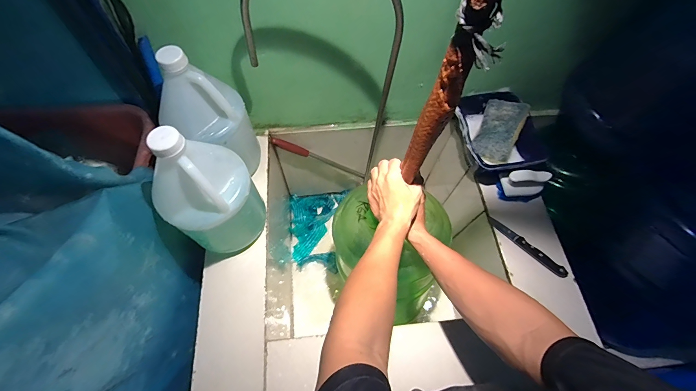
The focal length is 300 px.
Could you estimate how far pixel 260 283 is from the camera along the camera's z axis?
59.2 cm

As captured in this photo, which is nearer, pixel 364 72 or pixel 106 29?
pixel 106 29

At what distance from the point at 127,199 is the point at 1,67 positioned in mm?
357

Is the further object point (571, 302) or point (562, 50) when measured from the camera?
point (562, 50)

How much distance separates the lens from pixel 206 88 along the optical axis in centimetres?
48.9

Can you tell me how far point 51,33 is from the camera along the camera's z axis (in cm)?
49.6

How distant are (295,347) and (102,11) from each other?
2.061ft

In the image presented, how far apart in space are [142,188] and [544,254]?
2.498 ft

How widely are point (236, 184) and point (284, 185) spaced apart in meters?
0.54

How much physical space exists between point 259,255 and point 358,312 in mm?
345

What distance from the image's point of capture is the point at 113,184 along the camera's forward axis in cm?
44.1

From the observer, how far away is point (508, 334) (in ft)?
1.28

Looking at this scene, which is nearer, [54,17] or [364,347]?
[364,347]

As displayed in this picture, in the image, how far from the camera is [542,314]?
0.38 m

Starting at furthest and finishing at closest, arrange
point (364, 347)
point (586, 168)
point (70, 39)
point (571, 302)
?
point (586, 168) → point (571, 302) → point (70, 39) → point (364, 347)

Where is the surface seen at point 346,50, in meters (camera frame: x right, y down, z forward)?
(-0.004, -0.279, 0.584)

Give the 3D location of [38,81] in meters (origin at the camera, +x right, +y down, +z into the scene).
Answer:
(-0.569, -0.210, 0.556)

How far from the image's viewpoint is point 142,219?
471 mm

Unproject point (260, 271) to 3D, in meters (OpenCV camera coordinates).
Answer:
(-0.173, 0.150, 0.602)

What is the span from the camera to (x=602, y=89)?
2.453 ft

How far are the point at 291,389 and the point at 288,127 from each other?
21.91 inches

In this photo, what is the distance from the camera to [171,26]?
49.6cm

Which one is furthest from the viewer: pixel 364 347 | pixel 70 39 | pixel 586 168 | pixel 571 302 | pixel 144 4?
pixel 586 168
